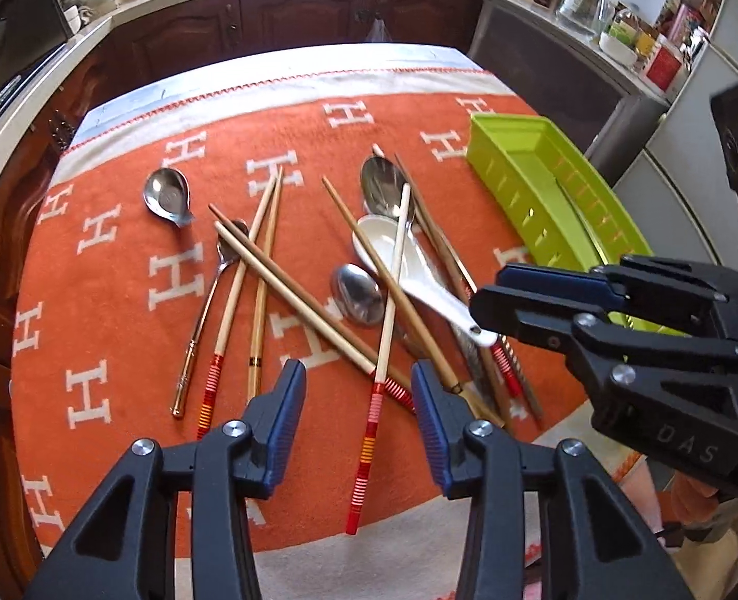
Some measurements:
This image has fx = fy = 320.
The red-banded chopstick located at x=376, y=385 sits 178 millimetres from the camera.
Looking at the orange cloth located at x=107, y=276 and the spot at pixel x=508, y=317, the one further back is the orange cloth located at x=107, y=276.
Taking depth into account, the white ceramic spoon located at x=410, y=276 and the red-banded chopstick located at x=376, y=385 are 75 millimetres apart.
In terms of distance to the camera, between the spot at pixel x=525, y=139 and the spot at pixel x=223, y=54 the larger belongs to the spot at pixel x=223, y=54.
